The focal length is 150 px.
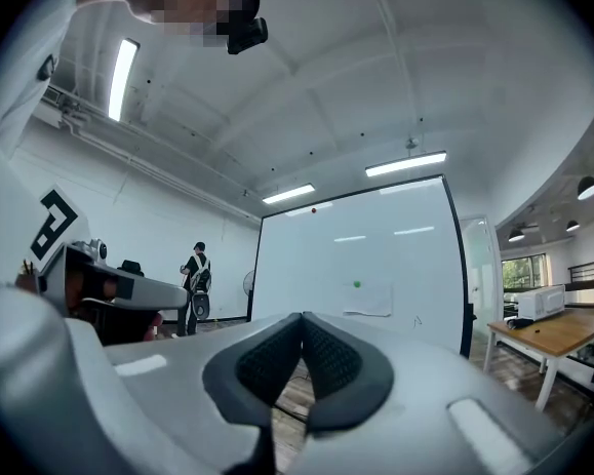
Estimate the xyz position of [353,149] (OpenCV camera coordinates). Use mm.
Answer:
(1124, -1773, 2745)

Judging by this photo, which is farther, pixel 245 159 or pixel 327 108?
pixel 245 159

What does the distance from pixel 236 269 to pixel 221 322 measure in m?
1.509

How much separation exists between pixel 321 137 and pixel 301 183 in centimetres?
142.9

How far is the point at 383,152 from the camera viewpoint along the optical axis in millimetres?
2657

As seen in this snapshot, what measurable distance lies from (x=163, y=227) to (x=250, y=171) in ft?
7.855

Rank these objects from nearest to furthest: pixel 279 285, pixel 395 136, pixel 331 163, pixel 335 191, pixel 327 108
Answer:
pixel 279 285 → pixel 327 108 → pixel 395 136 → pixel 331 163 → pixel 335 191

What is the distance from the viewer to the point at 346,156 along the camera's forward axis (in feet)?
9.626

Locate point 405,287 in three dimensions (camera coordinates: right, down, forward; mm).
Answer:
(429, 202, 522)

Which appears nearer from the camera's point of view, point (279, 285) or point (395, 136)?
point (279, 285)

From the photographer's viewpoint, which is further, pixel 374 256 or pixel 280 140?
pixel 280 140

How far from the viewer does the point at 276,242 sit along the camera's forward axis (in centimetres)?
102.1

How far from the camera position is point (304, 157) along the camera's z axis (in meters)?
3.098

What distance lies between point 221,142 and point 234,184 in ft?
3.421

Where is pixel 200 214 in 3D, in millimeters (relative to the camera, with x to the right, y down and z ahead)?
(-2387, -550, 3485)

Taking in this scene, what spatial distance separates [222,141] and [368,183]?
3.507 metres

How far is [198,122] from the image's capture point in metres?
2.207

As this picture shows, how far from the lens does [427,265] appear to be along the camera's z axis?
492mm

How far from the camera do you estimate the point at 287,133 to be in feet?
8.380

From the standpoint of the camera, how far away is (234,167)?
3444 mm

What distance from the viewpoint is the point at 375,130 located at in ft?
7.410

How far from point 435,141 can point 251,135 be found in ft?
11.756

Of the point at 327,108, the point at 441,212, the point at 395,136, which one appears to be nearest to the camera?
the point at 441,212
